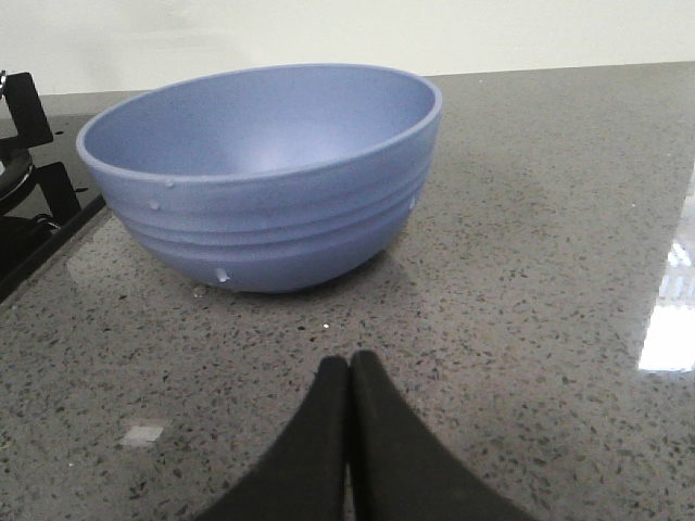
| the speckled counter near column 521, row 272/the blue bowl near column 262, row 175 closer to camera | the blue bowl |
